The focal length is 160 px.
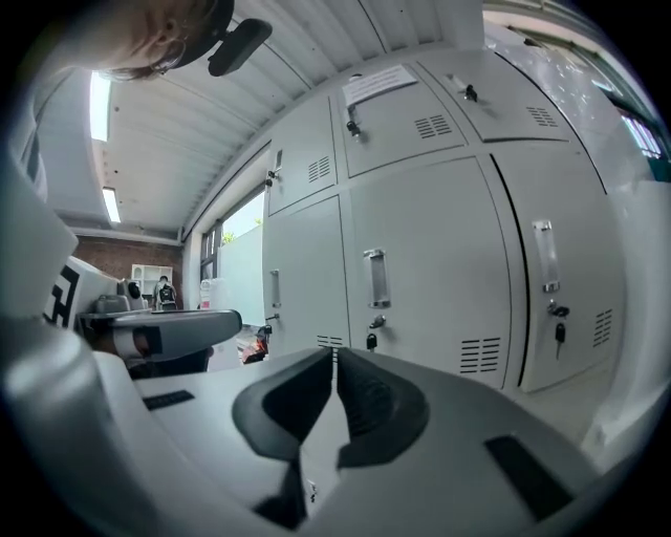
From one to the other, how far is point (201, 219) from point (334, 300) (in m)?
3.477

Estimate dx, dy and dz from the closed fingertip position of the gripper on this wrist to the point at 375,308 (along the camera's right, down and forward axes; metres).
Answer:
(0.077, 0.022, 0.175)

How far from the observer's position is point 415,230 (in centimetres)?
25.4

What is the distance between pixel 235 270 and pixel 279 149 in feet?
7.098

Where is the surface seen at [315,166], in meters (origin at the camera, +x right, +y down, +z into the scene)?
(-0.062, -0.279, 0.385)

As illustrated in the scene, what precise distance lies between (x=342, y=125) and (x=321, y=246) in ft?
1.155

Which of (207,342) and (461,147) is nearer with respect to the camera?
(207,342)

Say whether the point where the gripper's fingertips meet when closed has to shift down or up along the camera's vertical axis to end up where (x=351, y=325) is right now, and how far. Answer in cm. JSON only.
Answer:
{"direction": "down", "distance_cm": 6.1}

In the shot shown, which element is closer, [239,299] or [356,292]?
[356,292]

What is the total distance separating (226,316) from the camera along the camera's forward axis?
11.4cm

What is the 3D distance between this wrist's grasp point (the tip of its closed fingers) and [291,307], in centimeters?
30.9

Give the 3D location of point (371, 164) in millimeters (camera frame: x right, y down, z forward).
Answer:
(73, -226, 303)

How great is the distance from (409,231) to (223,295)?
1.527m

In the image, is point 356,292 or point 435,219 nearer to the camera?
point 435,219

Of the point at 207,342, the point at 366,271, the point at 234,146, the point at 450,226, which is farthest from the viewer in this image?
the point at 234,146

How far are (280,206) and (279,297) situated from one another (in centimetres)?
27.0

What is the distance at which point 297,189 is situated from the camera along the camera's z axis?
1.356 feet

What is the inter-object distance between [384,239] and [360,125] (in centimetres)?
31.8

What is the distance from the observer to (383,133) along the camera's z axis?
0.290 meters

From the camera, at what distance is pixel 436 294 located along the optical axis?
230mm

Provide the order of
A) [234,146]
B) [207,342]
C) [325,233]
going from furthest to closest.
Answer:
1. [234,146]
2. [325,233]
3. [207,342]

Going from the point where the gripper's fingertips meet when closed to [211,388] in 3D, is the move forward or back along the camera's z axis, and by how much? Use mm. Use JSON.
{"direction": "back", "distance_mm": 63}

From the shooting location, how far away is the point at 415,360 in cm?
23.6

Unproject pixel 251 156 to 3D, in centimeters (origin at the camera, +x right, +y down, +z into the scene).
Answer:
(-101.5, -130.8, 149.0)

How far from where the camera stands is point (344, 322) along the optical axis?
0.312 m

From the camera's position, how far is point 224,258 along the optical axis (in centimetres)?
235.3

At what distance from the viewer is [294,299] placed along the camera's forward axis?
388 millimetres
